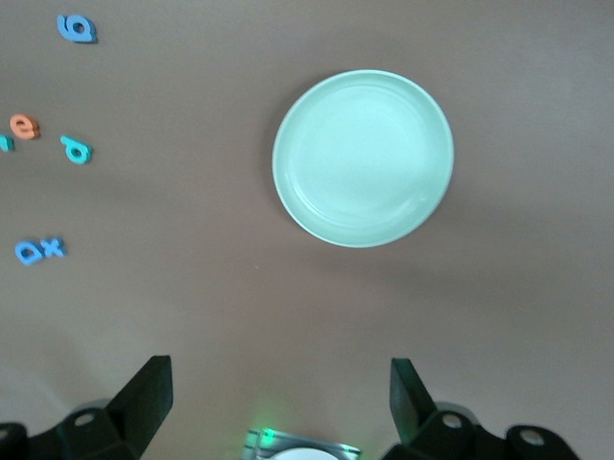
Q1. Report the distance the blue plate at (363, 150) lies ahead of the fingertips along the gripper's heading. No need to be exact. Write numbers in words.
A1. twenty-eight centimetres

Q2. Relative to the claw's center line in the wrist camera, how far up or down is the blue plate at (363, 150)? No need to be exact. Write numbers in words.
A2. up: twelve centimetres

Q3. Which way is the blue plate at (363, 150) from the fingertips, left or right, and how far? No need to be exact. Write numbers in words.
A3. right: seven centimetres

